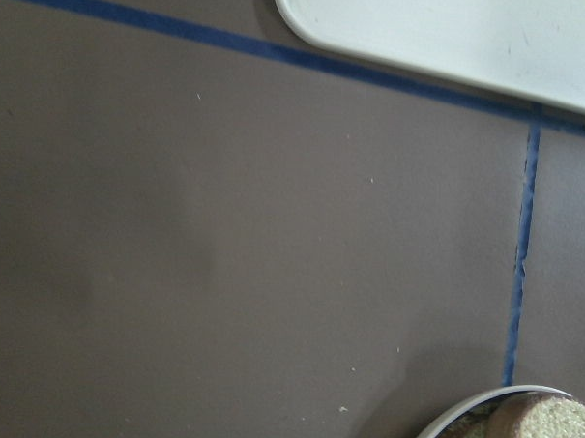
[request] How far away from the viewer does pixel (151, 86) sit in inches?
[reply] Close to 9.1 in.
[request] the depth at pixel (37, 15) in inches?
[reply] The depth is 8.5 in.
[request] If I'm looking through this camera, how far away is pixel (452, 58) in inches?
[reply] The depth is 11.2 in.
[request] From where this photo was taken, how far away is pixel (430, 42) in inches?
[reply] Its depth is about 11.1 in.
